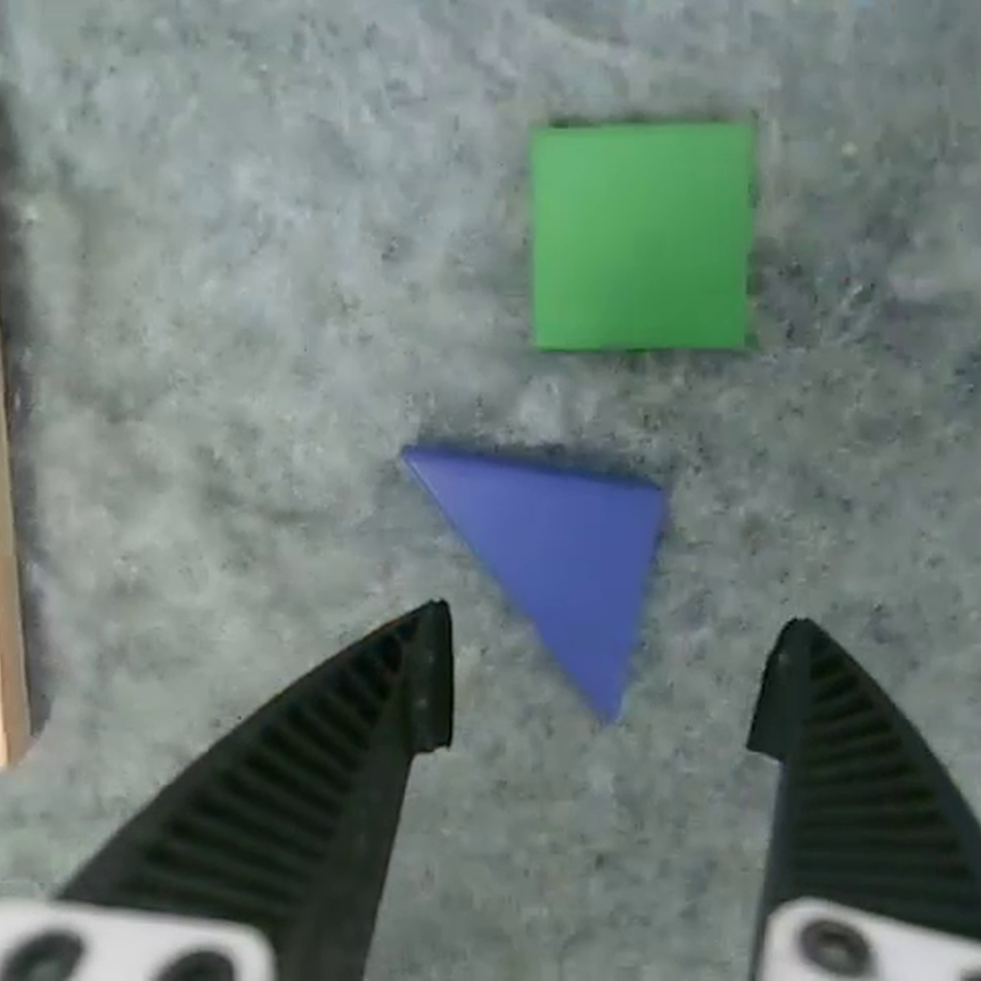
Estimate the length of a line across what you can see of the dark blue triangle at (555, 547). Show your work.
True span ≈ 3.4 cm
Endpoints: (502, 589), (644, 479)
Apparent span = √((644 - 502)² + (589 - 479)²) = 180 px
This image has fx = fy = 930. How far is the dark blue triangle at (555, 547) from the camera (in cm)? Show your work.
Depth = focal length × true span / apparent span = 930 × 3.4 / 180 = 17.6 cm
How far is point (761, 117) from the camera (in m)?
0.158
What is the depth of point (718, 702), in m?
0.191
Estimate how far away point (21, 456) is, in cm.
17.4
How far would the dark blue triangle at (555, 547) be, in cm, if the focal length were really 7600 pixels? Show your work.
Depth = focal length × true span / apparent span = 7600 × 3.4 / 180 = 143.6 cm
